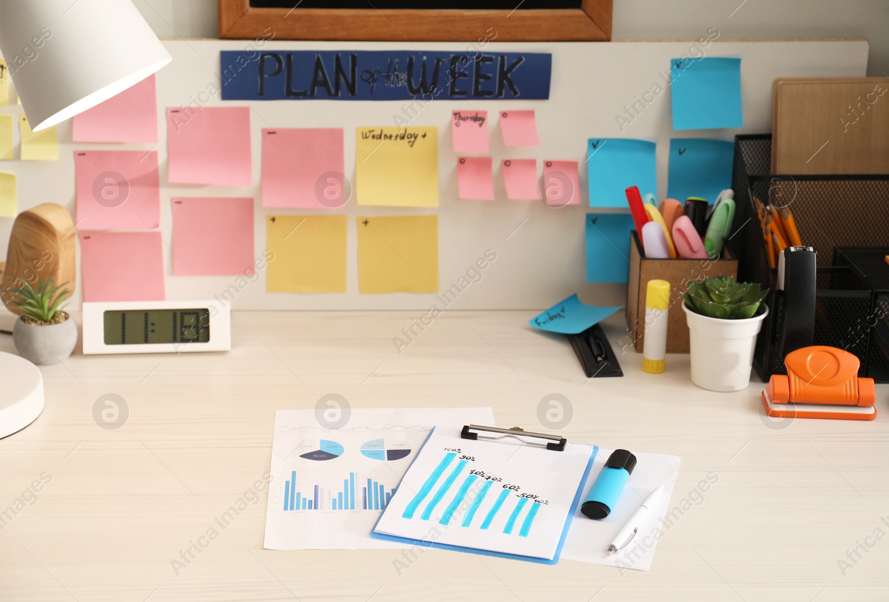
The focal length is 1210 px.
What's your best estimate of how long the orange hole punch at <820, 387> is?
91 millimetres.
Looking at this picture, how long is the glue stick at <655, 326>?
84 millimetres.
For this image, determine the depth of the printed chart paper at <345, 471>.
922 millimetres.
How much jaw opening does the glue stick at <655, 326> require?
19 millimetres.
